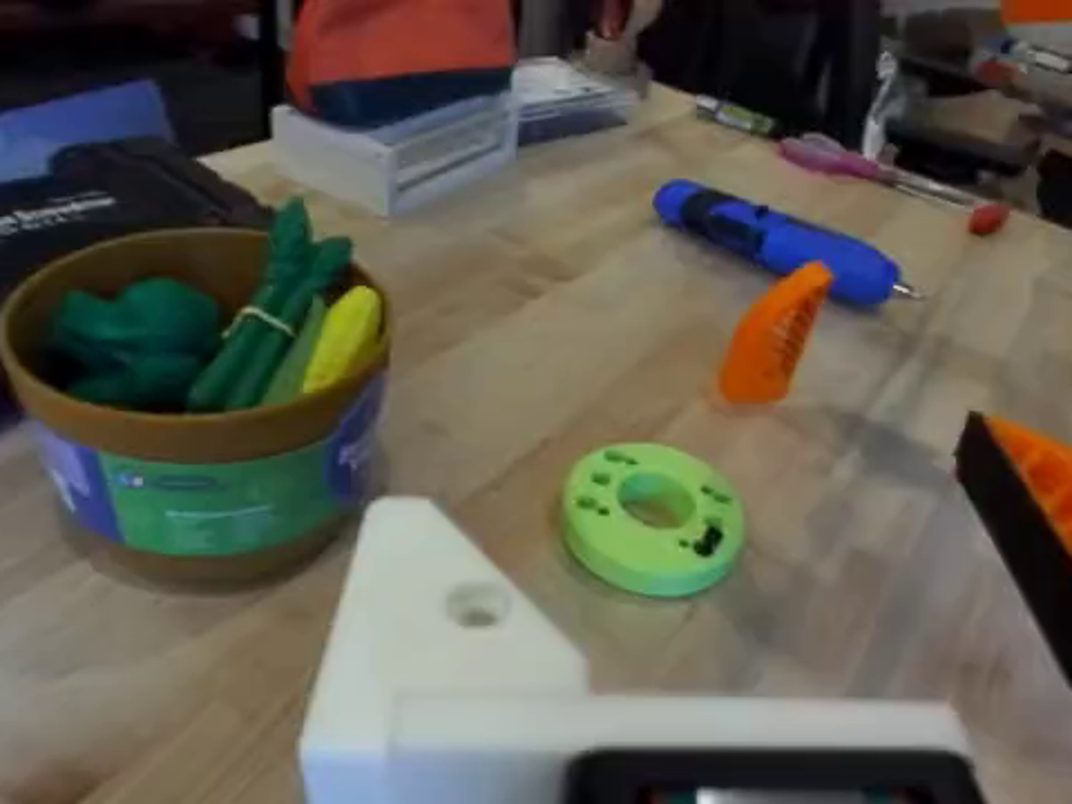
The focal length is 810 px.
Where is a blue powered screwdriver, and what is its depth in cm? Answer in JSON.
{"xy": [773, 235], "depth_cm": 62.5}
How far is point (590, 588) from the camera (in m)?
0.36
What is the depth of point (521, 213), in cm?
66.2
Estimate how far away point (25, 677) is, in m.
0.29
